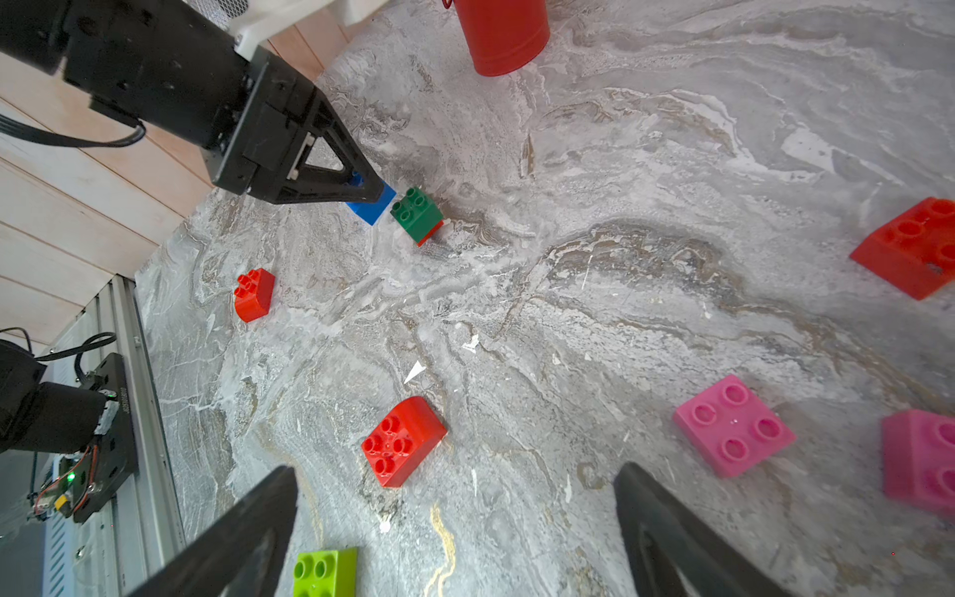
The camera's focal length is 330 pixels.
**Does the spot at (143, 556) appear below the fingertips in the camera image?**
yes

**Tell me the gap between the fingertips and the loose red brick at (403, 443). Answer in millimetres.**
127 millimetres

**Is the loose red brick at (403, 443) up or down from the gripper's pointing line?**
down

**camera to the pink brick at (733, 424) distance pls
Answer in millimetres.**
154 millimetres

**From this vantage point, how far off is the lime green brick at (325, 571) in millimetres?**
197 millimetres

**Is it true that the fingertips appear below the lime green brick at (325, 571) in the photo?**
no

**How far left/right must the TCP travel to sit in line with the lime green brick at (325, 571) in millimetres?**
80 millimetres left

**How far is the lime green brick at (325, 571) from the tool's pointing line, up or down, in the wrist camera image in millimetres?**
137 millimetres down

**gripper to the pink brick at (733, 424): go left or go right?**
right

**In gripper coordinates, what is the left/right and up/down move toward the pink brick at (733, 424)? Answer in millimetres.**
127 millimetres right, 32 millimetres down

